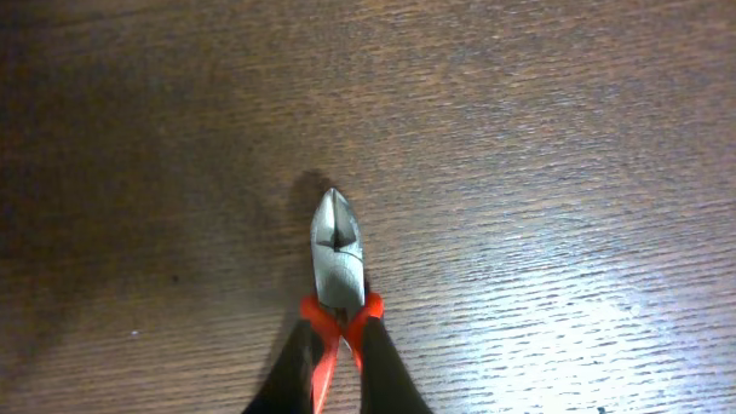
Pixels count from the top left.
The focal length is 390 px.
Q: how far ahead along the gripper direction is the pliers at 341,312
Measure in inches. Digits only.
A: 0.4
